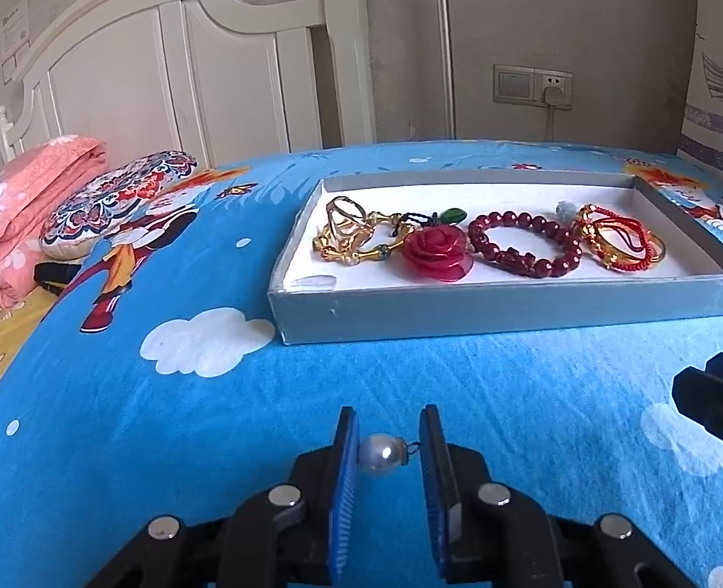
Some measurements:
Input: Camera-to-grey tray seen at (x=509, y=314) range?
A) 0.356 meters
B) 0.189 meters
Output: B)
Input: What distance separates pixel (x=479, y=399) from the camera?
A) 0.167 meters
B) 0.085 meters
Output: A)
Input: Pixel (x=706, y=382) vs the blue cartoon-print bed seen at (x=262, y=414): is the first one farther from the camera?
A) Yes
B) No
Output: B)
